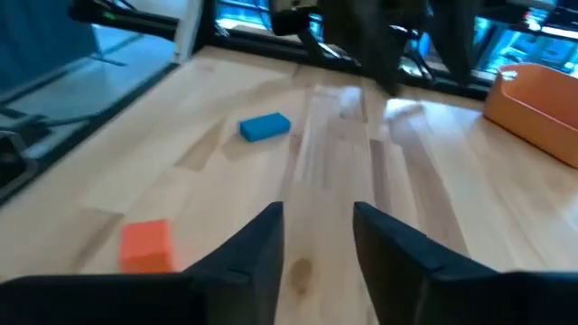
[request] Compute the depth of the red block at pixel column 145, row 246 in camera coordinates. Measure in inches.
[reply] 7.9 inches.
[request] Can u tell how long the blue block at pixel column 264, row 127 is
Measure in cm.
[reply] 6.5 centimetres.
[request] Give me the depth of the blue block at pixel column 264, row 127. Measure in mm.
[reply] 360 millimetres.
